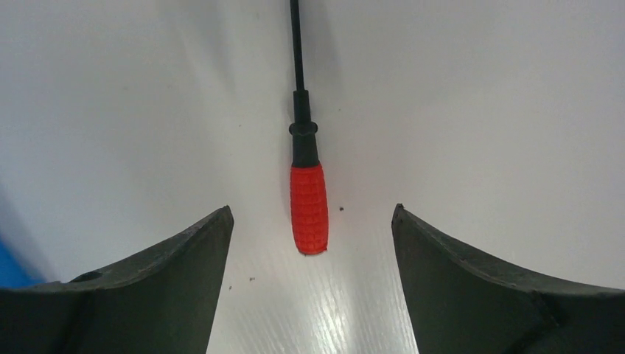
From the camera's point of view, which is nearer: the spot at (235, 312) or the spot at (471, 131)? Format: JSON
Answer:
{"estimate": "spot at (471, 131)"}
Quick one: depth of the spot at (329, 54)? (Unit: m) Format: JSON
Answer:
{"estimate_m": 0.18}
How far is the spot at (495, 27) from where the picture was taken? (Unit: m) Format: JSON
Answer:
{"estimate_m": 0.17}
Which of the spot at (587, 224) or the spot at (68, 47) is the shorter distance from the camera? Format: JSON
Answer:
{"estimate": "spot at (68, 47)"}
